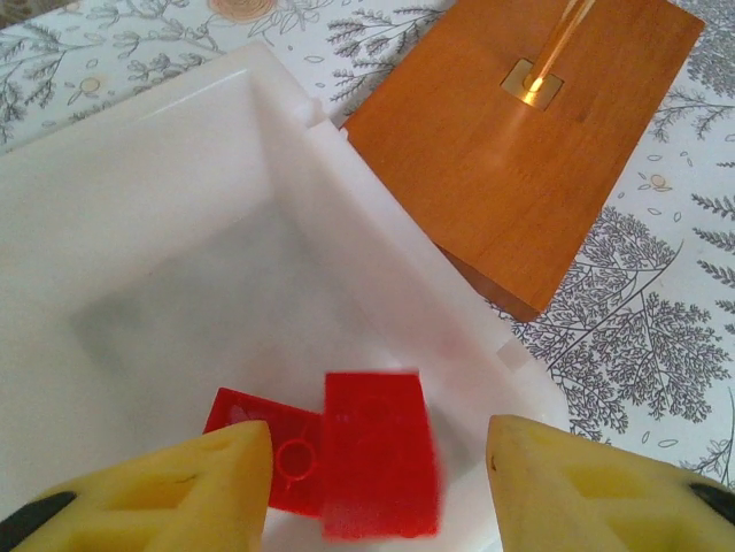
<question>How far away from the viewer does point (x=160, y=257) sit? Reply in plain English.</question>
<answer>It's roughly 18.4 cm from the lens.</answer>
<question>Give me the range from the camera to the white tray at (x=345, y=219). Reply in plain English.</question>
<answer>It's 14.2 cm away.</answer>
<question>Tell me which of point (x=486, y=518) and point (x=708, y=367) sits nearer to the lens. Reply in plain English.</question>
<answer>Point (x=486, y=518), by the look of it.</answer>
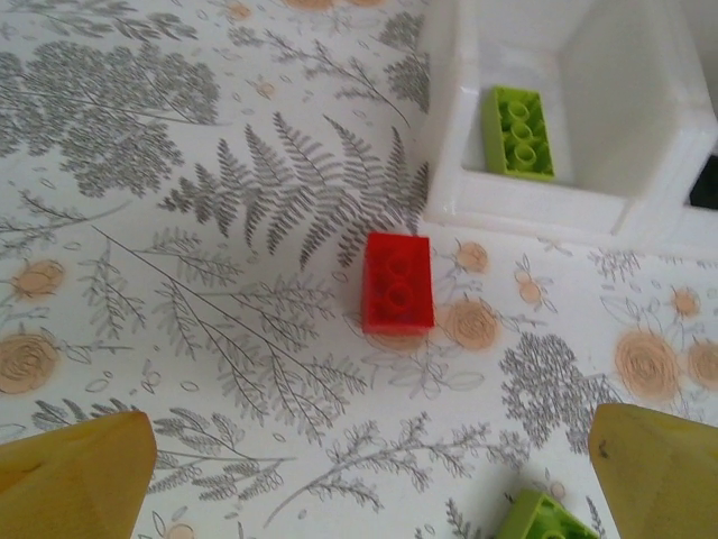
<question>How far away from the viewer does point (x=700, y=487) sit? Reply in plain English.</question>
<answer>It's roughly 6.4 cm from the lens.</answer>
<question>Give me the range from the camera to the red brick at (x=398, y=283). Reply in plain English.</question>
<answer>It's 21.5 cm away.</answer>
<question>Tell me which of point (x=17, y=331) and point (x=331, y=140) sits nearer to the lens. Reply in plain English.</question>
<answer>Point (x=17, y=331), by the look of it.</answer>
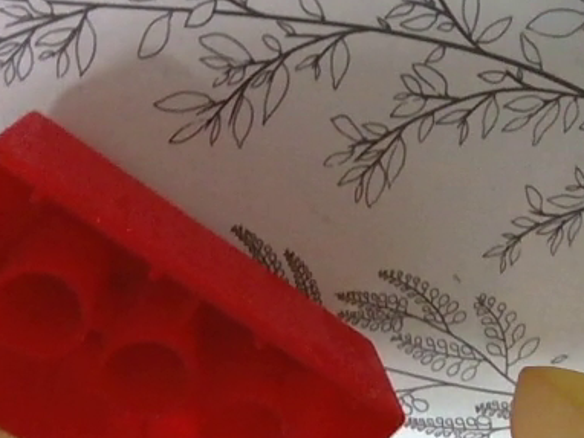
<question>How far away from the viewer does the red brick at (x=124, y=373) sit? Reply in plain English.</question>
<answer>It's roughly 7.9 cm from the lens.</answer>
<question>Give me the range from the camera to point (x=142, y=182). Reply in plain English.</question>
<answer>It's 8.9 cm away.</answer>
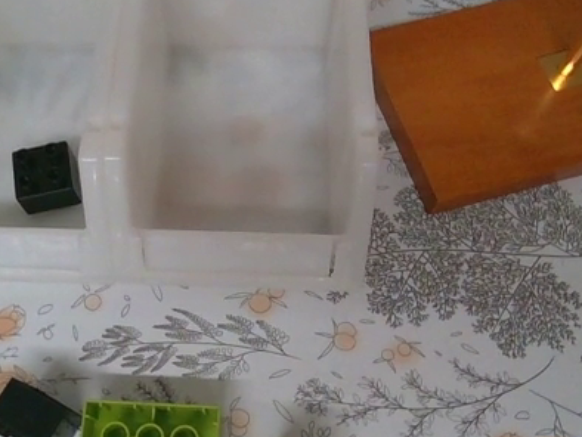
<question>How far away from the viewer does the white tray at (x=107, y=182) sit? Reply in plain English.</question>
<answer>It's roughly 25.2 cm from the lens.</answer>
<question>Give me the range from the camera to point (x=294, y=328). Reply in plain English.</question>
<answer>It's 30.0 cm away.</answer>
